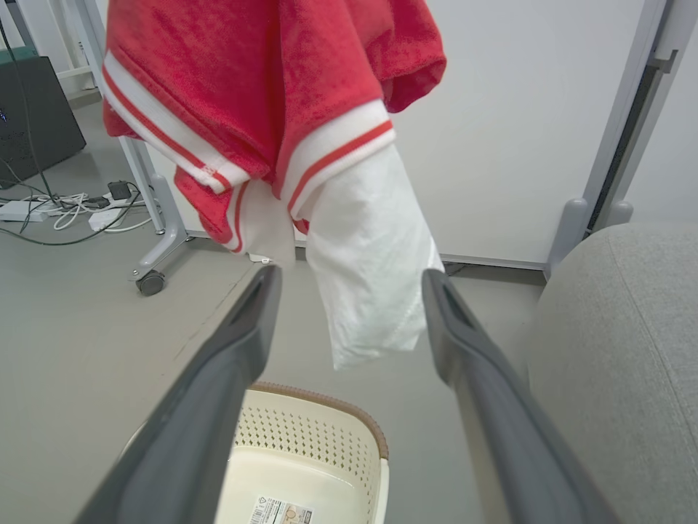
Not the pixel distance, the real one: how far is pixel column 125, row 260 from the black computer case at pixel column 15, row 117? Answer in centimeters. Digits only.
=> 107.5
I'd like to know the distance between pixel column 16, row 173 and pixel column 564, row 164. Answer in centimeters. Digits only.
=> 204.0
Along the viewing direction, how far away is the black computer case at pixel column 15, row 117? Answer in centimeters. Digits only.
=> 145.2
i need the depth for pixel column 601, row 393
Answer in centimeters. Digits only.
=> 30.2
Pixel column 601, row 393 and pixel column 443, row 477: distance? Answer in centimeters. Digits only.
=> 31.1
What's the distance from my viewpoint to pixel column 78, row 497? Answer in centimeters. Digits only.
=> 51.0
